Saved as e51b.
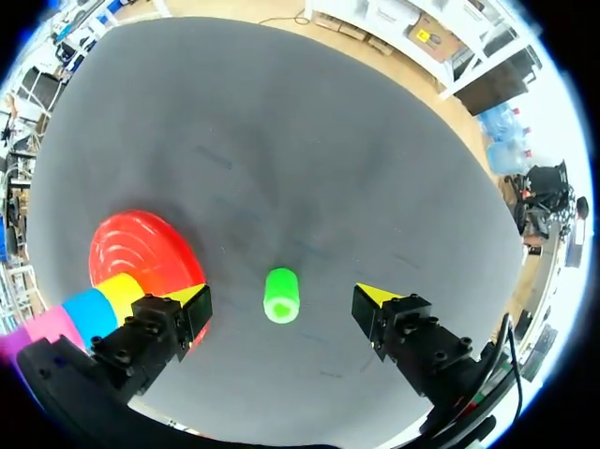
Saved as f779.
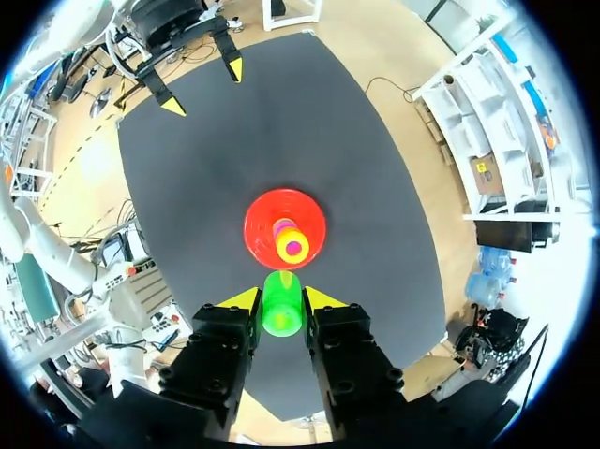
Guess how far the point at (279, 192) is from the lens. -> around 40.0 centimetres
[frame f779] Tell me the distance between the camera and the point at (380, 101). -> around 118.5 centimetres
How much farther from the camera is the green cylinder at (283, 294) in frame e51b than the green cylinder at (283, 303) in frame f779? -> 2.6 centimetres
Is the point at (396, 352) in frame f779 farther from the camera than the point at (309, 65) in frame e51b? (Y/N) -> Y
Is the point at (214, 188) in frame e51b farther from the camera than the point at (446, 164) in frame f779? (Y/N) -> N
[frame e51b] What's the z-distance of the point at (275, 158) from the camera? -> around 16.9 centimetres
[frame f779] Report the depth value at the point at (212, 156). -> around 41.1 centimetres
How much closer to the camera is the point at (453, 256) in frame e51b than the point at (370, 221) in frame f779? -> 25.5 centimetres
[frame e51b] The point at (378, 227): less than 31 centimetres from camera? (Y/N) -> Y
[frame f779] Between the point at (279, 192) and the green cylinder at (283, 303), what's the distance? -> around 31.9 centimetres
